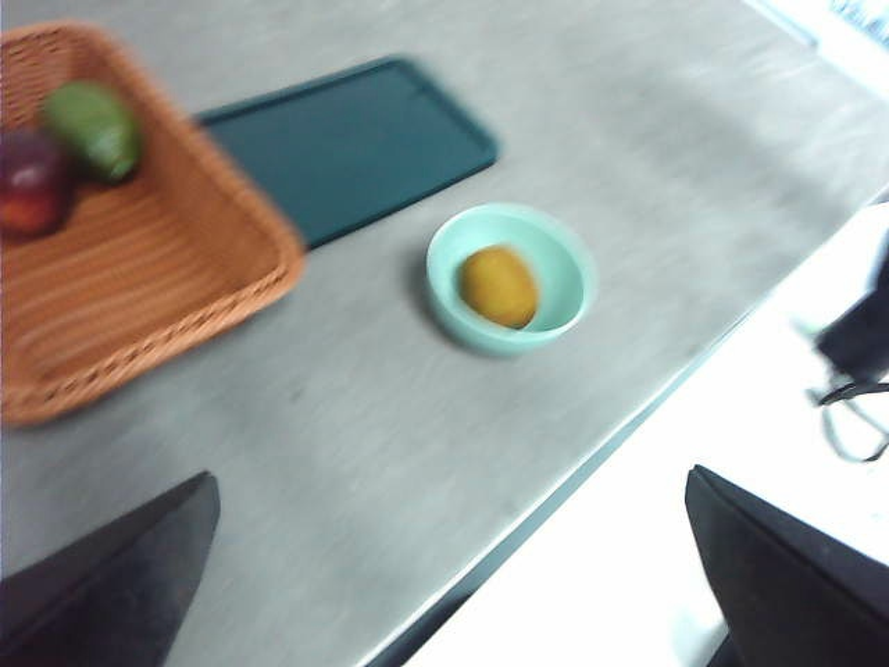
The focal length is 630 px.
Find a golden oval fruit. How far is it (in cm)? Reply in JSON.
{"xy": [499, 285], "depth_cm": 45.3}
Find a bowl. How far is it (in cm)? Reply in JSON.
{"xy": [563, 271], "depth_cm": 48.9}
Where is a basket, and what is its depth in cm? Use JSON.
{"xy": [127, 307], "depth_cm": 41.2}
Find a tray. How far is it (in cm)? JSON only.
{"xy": [349, 146], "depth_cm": 55.8}
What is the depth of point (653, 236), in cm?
59.2
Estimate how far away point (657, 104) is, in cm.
72.3
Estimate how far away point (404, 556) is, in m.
0.373
